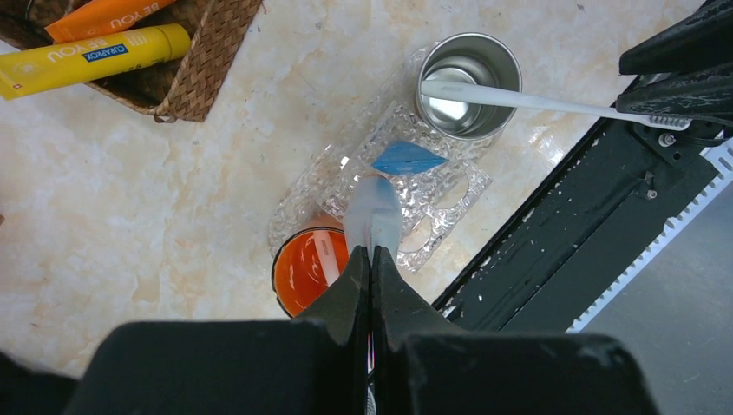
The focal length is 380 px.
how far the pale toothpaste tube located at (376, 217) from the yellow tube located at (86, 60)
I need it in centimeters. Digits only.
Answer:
27.1
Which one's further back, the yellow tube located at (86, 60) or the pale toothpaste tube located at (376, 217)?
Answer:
yellow tube
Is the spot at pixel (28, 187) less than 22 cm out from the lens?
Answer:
Nope.
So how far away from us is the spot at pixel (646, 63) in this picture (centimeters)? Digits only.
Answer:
13.4
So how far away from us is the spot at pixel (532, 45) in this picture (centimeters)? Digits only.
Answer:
35.2
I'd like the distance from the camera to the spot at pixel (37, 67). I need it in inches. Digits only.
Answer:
10.4
